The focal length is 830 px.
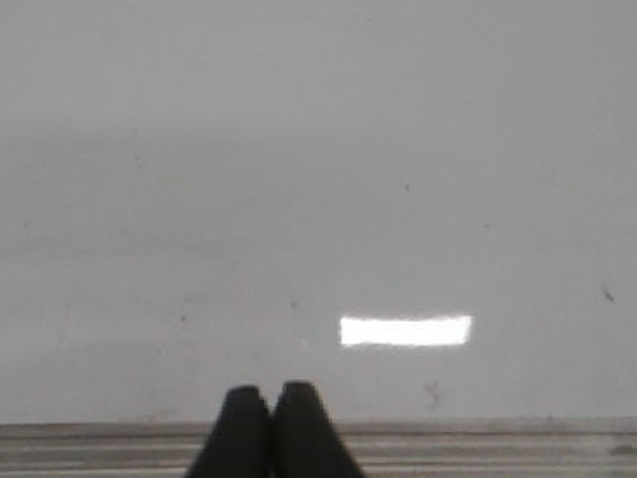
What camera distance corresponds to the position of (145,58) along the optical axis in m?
0.17

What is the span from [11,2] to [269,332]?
8.7 centimetres

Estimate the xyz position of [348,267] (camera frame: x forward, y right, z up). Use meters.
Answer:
(0.171, 0.006, -0.006)

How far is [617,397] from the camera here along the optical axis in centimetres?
17.1

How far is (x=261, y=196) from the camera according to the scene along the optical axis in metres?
0.17

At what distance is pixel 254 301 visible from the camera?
0.17m

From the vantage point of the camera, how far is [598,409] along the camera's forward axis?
0.17 m

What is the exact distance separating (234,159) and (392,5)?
4.6 cm

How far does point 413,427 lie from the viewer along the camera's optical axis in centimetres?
16.8

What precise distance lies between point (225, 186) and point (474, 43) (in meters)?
0.06

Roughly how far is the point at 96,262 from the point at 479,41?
0.298ft

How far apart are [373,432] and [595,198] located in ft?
0.21

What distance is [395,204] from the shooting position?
17.2 cm

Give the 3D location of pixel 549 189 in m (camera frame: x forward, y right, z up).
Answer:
(0.173, 0.047, 0.010)

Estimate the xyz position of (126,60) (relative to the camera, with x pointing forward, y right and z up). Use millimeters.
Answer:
(170, -40, 37)

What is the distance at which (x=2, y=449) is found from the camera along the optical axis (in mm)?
162

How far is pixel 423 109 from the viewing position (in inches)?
6.79

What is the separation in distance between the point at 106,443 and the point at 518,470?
0.263ft
